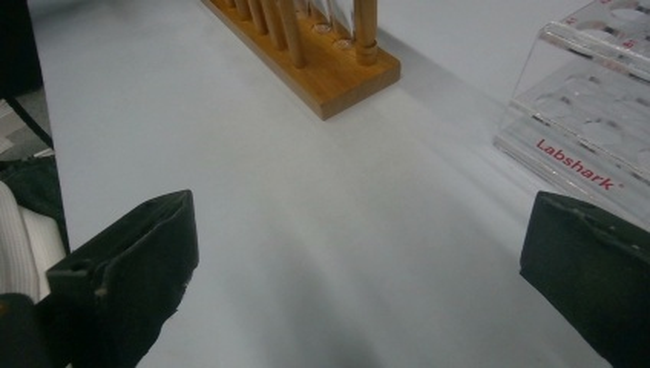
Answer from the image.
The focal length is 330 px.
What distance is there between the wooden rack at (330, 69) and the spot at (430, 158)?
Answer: 94 mm
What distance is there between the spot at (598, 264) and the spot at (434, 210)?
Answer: 111 mm
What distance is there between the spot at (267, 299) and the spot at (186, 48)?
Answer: 246 mm
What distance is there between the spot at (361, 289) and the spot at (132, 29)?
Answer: 339 mm
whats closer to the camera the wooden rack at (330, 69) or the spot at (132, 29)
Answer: the wooden rack at (330, 69)
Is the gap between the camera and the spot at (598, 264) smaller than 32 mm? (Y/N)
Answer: N
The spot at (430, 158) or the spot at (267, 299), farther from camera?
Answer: the spot at (430, 158)
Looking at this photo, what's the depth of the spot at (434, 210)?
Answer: 175 mm
